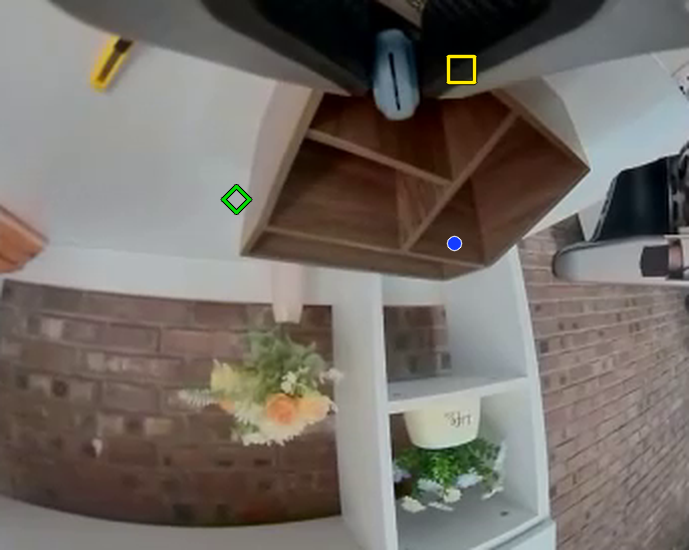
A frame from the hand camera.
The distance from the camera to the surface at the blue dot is 8.8 inches.
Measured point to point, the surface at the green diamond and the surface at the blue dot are 10.5 inches apart.
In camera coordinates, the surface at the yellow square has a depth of 3.0 inches.
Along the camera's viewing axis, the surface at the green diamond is 14.1 inches out.
